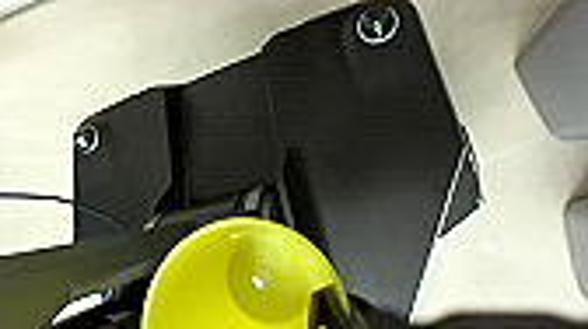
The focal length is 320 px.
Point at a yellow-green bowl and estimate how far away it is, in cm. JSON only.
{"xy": [232, 285], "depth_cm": 16.9}
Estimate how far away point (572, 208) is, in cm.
56.8
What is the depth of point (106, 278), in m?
0.181
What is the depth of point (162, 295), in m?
0.133
